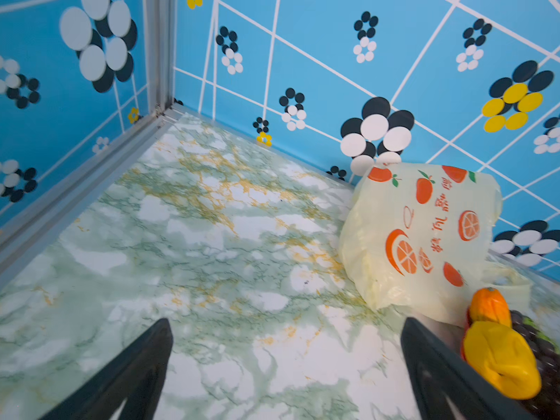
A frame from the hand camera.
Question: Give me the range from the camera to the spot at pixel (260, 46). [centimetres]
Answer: 42.2

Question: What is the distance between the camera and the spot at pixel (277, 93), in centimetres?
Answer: 47.6

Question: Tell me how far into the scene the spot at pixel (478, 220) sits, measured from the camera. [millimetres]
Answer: 453

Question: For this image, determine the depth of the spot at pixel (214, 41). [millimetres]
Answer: 432

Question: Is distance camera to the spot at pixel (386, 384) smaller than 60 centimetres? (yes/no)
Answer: Yes

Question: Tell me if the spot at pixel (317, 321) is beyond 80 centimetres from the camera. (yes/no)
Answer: No

